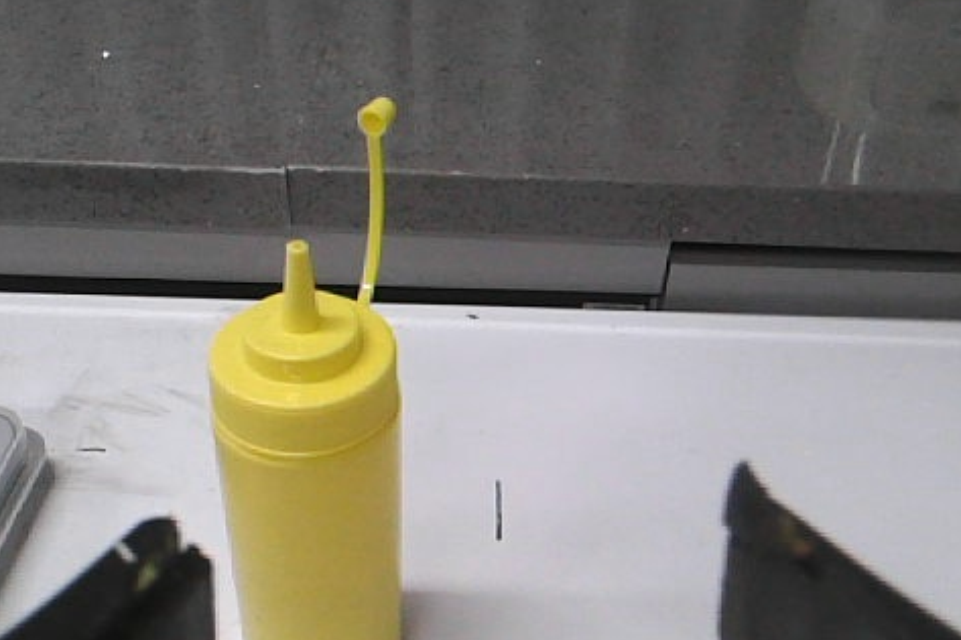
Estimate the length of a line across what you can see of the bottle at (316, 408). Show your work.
Physical span ≈ 5.8 cm
Endpoints: (214, 410), (399, 407)
Apparent span = √((399 - 214)² + (410 - 407)²) = 185 px
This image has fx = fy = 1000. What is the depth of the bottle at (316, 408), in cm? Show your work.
Distance = focal length · physical span / apparent span = 1000 · 5.8 / 185 = 31.4 cm
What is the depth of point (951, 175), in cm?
56.3
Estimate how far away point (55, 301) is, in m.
0.606
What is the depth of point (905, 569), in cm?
46.0
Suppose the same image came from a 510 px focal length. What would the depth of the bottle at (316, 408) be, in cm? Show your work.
Distance = focal length · physical span / apparent span = 510 · 5.8 / 185 = 16.0 cm
